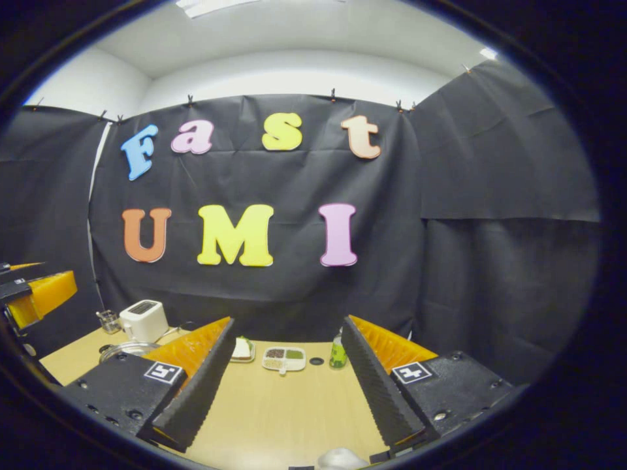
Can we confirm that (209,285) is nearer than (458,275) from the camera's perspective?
No

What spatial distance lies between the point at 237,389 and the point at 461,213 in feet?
3.526

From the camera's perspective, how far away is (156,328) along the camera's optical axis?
24.27 inches

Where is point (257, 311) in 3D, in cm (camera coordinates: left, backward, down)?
(25.4, -89.0, 40.5)

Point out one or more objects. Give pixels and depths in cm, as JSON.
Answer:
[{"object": "divided tray", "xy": [284, 358], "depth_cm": 64.3}, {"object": "white toaster", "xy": [144, 320], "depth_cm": 54.6}]

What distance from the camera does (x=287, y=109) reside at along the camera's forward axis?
0.906 m

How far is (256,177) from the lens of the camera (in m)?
0.904

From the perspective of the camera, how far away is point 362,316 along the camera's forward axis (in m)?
0.947

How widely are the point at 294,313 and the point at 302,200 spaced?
59.2 centimetres

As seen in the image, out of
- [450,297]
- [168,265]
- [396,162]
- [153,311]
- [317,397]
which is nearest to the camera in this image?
[317,397]

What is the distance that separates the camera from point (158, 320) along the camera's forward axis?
646 millimetres

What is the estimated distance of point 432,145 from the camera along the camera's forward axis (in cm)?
82.2

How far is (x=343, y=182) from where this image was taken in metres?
0.939

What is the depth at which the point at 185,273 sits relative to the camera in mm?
850

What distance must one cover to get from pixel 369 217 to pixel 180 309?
103.4 centimetres

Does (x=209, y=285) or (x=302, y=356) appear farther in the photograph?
(x=209, y=285)

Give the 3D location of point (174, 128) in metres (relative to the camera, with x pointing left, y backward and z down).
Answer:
(0.734, -0.822, -0.676)

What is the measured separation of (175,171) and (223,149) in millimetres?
277
